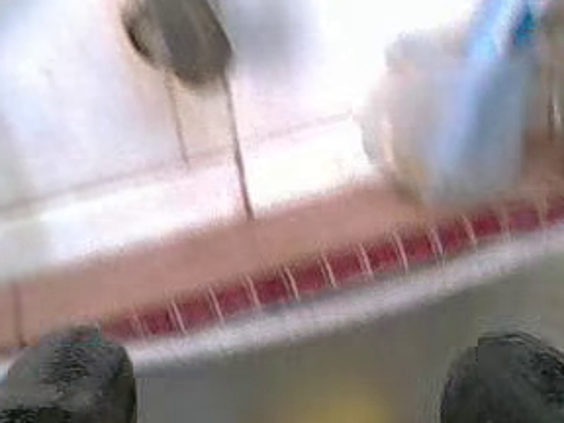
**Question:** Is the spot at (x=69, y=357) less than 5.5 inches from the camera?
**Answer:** yes

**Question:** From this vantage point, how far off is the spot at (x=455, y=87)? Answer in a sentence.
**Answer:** As far as I can tell, the spot at (x=455, y=87) is 15.1 inches from the camera.

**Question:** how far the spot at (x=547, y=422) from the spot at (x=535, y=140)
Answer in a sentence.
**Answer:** The actual distance between the spot at (x=547, y=422) and the spot at (x=535, y=140) is close to 14.1 inches.

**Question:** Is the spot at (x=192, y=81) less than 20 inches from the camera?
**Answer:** yes

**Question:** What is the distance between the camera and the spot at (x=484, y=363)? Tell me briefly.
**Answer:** The depth at the spot at (x=484, y=363) is 3.7 inches.

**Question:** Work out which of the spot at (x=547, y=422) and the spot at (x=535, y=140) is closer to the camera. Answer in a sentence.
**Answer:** Between the spot at (x=547, y=422) and the spot at (x=535, y=140), the one more in the foreground is the spot at (x=547, y=422).

